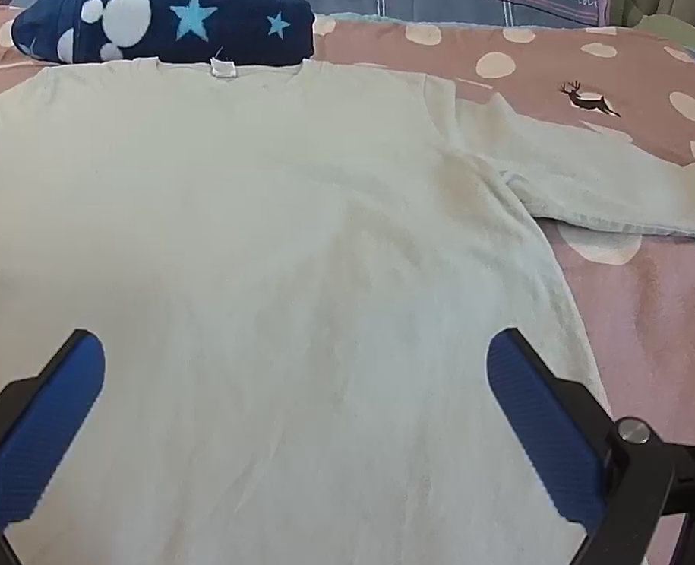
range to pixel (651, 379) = 23cm
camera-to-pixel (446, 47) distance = 75cm
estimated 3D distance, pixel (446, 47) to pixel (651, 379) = 70cm
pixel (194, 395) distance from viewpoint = 20cm
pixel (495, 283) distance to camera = 26cm
